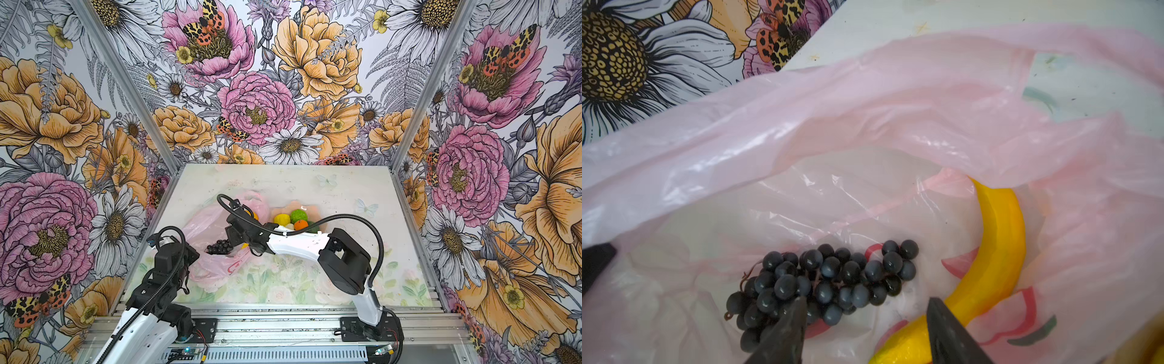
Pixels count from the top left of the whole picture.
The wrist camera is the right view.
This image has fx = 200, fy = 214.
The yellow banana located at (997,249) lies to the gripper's right.
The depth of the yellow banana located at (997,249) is 14 cm.
